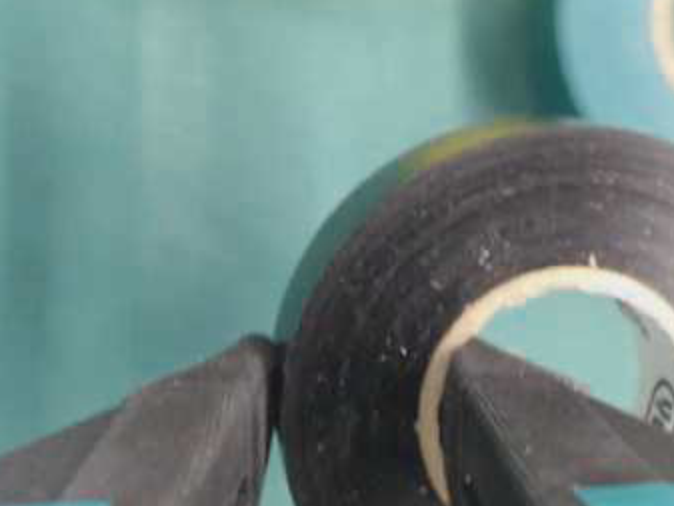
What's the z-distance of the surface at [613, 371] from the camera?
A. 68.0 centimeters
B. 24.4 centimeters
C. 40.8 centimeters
B.
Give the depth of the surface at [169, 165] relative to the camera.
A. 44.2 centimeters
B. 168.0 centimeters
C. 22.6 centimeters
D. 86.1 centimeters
C.
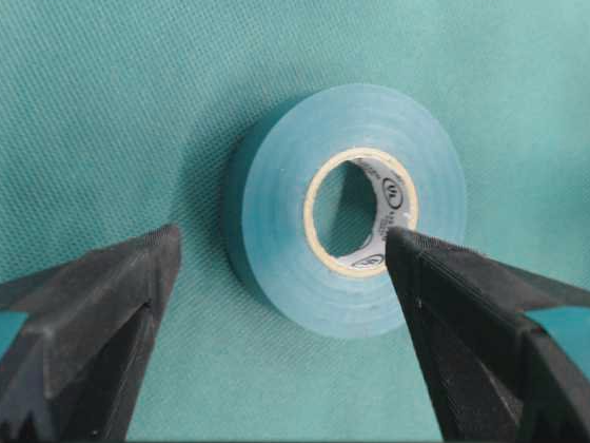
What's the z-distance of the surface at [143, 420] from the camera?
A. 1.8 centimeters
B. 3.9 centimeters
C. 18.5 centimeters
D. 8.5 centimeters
C.
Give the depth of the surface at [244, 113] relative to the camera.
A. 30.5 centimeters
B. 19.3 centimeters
B.
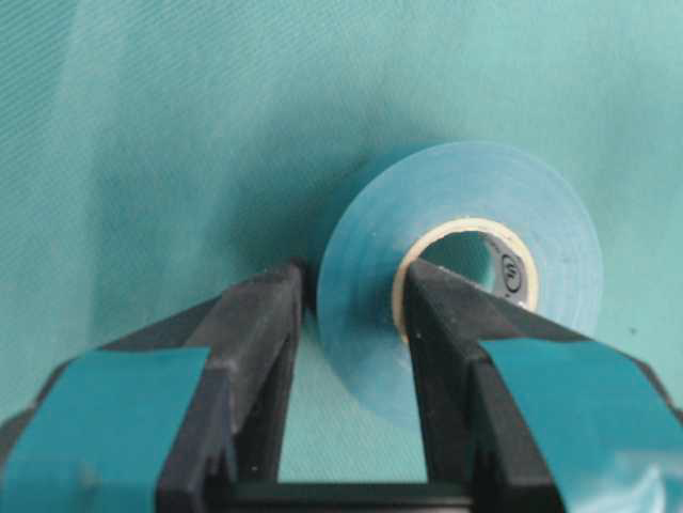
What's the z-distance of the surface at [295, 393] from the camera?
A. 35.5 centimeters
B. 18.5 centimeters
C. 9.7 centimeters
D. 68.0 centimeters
B.
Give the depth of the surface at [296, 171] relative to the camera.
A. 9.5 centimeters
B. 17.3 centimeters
B.
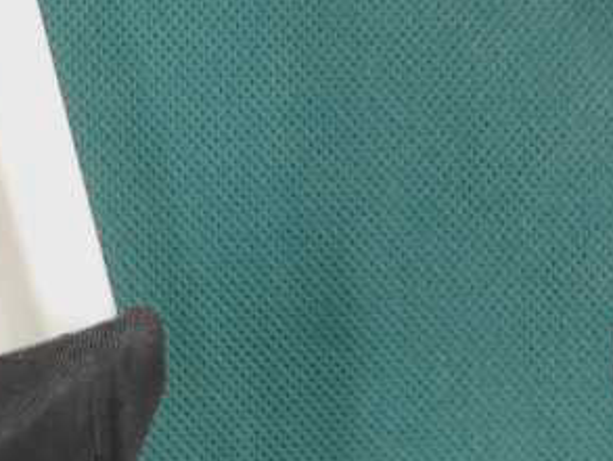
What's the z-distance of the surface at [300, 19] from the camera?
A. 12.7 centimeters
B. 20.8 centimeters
B.
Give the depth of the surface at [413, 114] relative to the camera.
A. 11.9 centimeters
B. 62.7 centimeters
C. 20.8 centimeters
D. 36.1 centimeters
C.
